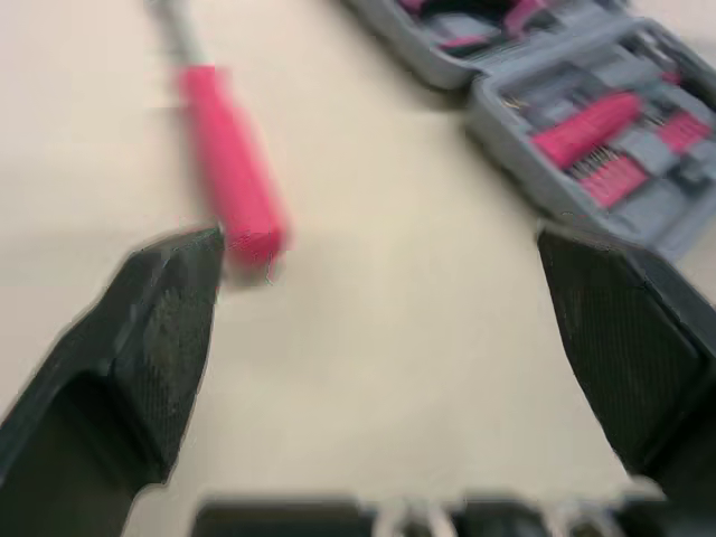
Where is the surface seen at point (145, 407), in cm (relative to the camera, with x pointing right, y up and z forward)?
(-2.9, -1.9, 6.0)

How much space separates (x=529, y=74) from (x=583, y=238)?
192 mm

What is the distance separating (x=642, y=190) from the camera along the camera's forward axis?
232 millimetres

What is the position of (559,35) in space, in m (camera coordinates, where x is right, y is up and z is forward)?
(0.122, 0.142, 0.263)

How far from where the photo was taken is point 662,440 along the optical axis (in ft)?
0.202

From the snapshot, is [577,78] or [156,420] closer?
[156,420]

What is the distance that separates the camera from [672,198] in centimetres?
23.7

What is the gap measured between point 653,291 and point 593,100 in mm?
238

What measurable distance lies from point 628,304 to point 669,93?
274 mm

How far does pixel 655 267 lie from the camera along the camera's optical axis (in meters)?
0.066

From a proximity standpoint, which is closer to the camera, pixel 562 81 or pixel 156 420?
pixel 156 420

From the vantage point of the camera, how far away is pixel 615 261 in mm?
69

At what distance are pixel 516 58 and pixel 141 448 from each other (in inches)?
10.13

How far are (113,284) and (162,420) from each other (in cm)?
2.1

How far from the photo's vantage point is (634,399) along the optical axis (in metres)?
0.066

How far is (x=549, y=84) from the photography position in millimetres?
252

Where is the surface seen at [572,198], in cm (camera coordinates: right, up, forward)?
(9.7, 3.2, 19.9)

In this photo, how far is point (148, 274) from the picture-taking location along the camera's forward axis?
65mm

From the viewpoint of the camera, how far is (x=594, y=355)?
7.5cm

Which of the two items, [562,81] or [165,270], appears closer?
[165,270]

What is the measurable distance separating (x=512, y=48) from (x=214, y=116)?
176 millimetres
